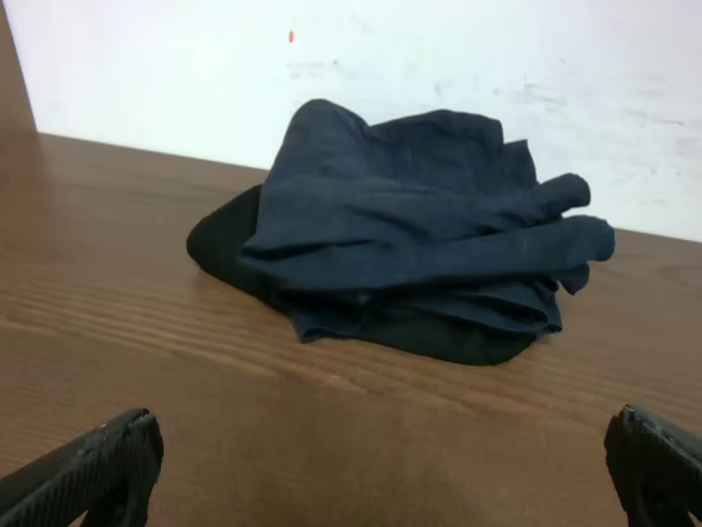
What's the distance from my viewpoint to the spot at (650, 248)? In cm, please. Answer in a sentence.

The spot at (650, 248) has a depth from the camera of 55 centimeters.

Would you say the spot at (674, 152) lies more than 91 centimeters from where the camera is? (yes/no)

no

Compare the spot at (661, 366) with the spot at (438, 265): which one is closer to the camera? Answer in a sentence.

Looking at the spot at (661, 366) and the spot at (438, 265), what sits nearer the lens is the spot at (438, 265).

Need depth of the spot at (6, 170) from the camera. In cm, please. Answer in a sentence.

The range from the camera to the spot at (6, 170) is 57 centimeters.

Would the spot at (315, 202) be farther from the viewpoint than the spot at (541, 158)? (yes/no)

no

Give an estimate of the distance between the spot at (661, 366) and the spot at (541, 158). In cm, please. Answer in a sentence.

From the spot at (661, 366) to the spot at (541, 158) it is 29 centimeters.

